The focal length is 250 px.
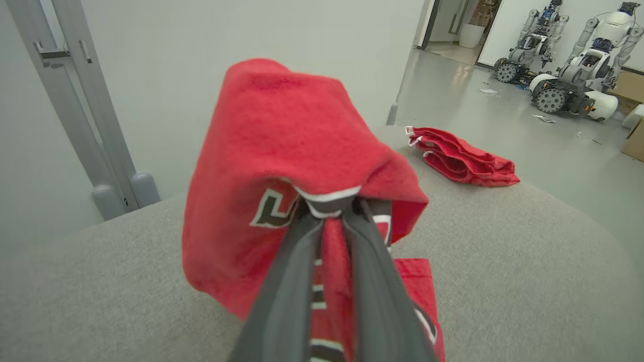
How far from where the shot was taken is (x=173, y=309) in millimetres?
211

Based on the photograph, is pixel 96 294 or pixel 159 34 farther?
pixel 159 34

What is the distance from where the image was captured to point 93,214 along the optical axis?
494 mm

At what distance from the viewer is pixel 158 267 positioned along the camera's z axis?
9.55 inches

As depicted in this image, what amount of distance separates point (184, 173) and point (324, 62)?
0.471 metres

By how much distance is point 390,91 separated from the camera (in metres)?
0.999

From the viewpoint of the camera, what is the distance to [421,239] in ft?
1.037

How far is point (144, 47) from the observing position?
0.412m

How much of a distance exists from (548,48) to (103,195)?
4.118 metres

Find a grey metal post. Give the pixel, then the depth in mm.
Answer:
(73,97), 386 mm

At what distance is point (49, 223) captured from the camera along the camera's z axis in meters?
0.447

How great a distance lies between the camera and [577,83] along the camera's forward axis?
222.1cm

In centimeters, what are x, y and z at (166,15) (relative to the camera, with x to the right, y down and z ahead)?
(-26.7, -28.5, 40.9)

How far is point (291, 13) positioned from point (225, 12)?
0.522 feet

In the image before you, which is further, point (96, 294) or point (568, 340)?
point (568, 340)

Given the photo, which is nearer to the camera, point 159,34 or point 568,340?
point 568,340

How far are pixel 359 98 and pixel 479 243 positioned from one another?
26.73 inches

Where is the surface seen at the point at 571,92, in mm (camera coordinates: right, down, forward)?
(2387, -843, 2243)
